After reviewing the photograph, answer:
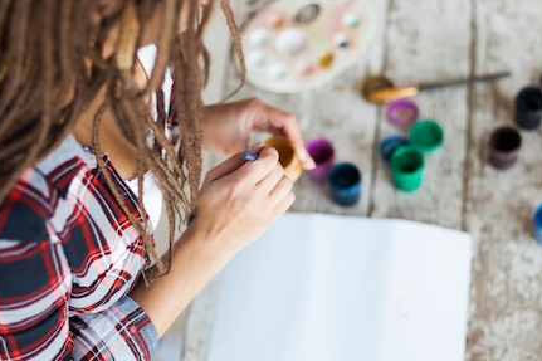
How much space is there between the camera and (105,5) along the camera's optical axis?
2.35 feet

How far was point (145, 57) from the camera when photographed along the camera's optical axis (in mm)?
1024

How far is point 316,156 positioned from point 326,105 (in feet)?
0.37

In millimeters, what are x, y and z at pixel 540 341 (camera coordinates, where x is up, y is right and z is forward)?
(-227, 380, 1204)

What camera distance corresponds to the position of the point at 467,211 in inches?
52.2

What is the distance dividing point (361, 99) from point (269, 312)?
0.41 metres

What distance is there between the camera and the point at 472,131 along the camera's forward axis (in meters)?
1.40

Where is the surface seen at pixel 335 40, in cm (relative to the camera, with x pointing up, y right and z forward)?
(25, 11, 151)

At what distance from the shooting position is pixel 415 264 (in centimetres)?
128

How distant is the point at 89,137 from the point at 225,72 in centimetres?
62

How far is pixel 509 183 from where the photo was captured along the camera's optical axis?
134 cm

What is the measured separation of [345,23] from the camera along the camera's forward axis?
5.01 feet

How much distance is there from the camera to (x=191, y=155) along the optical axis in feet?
3.16

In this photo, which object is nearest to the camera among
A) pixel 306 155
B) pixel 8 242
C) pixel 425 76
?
pixel 8 242

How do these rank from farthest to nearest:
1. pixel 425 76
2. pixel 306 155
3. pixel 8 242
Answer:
1. pixel 425 76
2. pixel 306 155
3. pixel 8 242

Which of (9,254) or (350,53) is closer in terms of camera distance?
(9,254)

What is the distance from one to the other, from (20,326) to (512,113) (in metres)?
0.90

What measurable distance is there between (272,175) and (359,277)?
0.31m

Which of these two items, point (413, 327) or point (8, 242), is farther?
point (413, 327)

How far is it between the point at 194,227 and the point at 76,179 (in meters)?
0.24

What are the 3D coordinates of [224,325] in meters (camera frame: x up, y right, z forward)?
(-0.22, -0.07, 1.28)

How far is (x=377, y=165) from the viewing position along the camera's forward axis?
139cm
